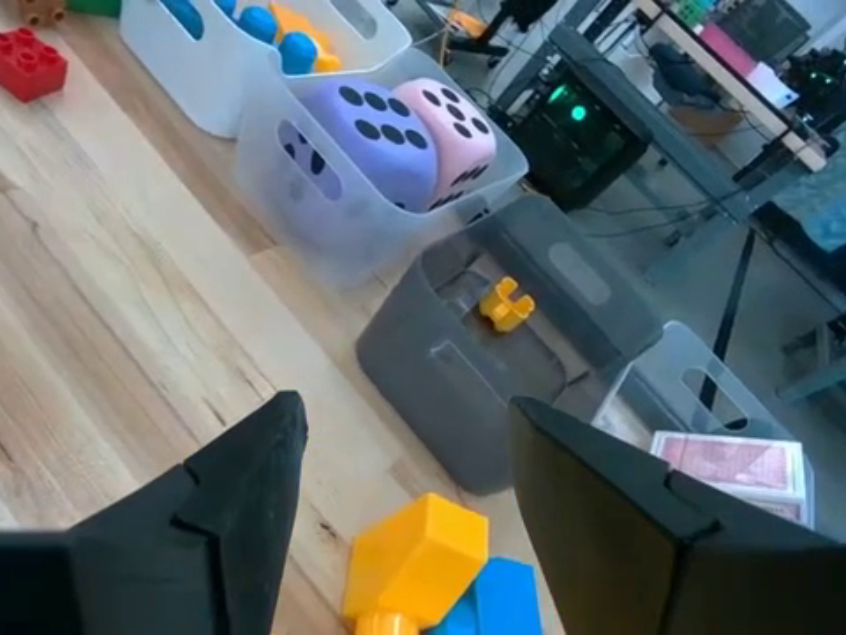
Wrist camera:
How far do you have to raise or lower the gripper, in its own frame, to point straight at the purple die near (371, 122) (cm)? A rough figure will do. It's 5 cm up in the gripper's frame.
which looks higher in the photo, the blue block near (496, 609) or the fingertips In the photo, the fingertips appear higher than the blue block near (496, 609).
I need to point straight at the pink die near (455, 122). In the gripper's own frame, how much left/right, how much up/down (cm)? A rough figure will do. Shift 6 cm right and 4 cm up.
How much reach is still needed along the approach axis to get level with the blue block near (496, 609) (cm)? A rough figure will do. That'd be 10 cm.
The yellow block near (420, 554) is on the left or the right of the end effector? right
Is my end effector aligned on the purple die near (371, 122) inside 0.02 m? No.
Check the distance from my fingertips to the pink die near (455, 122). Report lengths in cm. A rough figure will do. 35 cm from the fingertips.
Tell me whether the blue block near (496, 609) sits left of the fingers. No.
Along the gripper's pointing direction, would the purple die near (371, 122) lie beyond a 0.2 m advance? Yes.
